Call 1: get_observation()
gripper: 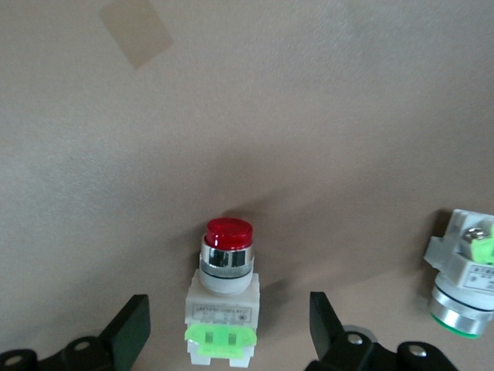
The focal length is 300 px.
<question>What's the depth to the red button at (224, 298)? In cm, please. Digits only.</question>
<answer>15.1</answer>
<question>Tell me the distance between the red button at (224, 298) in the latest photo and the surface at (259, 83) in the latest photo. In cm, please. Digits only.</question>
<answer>10.8</answer>
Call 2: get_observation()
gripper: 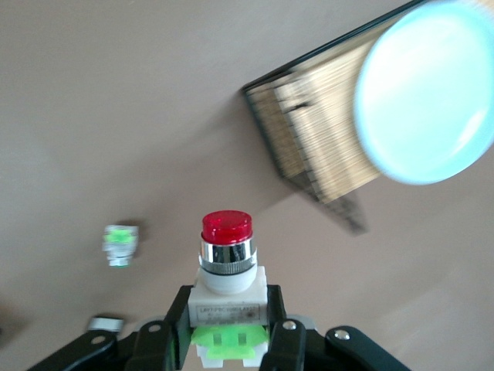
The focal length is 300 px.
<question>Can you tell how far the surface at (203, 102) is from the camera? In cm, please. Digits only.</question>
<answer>45.0</answer>
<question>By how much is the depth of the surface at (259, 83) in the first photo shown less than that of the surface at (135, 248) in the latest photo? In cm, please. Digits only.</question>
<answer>34.0</answer>
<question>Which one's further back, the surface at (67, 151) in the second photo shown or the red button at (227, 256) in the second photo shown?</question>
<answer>surface at (67, 151) in the second photo shown</answer>
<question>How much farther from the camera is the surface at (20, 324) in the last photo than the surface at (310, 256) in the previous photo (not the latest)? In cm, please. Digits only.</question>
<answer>31.1</answer>
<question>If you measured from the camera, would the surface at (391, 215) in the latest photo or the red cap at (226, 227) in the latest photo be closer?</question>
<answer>red cap at (226, 227) in the latest photo</answer>
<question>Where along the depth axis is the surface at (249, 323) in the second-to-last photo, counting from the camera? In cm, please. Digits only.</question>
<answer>15.2</answer>
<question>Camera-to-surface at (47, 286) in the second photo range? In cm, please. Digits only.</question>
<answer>47.4</answer>
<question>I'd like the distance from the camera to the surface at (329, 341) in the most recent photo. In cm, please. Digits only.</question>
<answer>10.7</answer>
